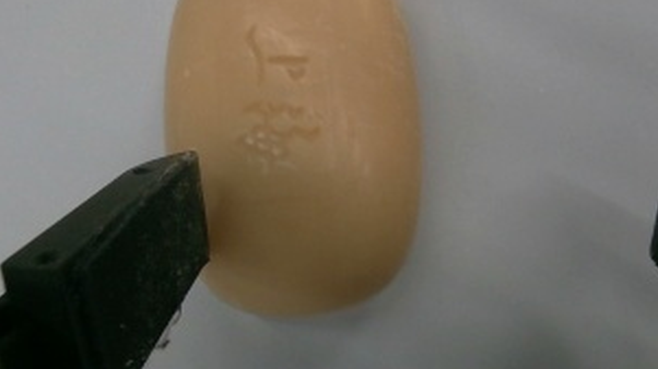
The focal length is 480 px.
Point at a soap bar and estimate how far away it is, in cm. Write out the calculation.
Position in the image: (294, 112)
Opposite edges: (167, 118), (418, 118)
Apparent size = 418 - 167 = 251 px
Real size ≈ 5.5 cm
Depth = focal length · real size / apparent size = 480 · 5.5 / 251 = 10.5 cm
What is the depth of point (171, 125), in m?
0.103
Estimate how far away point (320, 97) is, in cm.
9.7
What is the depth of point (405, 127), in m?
0.101
